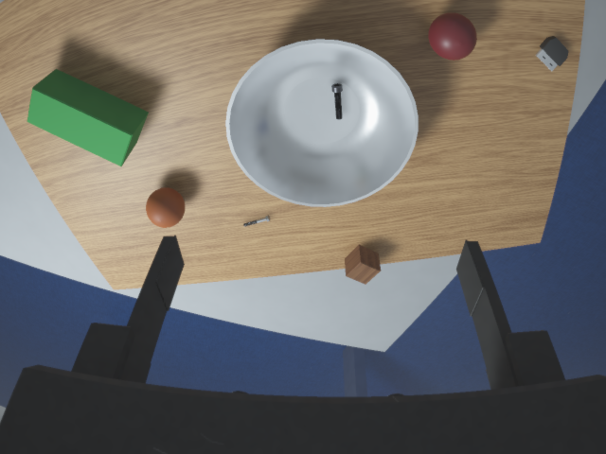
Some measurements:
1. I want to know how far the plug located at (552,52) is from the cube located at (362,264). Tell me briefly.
Roughly 30.1 cm.
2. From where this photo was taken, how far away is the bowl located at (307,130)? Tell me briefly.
Close to 36.9 cm.
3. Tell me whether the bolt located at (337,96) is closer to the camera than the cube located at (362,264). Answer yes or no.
yes
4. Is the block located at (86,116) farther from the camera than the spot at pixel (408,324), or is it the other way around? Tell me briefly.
The spot at pixel (408,324) is the farther one.
